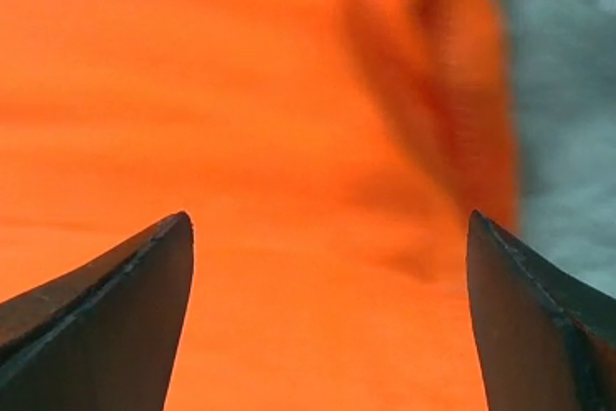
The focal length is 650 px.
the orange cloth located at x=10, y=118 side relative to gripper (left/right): Left
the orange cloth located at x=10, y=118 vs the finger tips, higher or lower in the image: Higher
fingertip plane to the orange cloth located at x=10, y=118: 8cm
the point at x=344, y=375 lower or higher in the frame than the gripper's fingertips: Lower
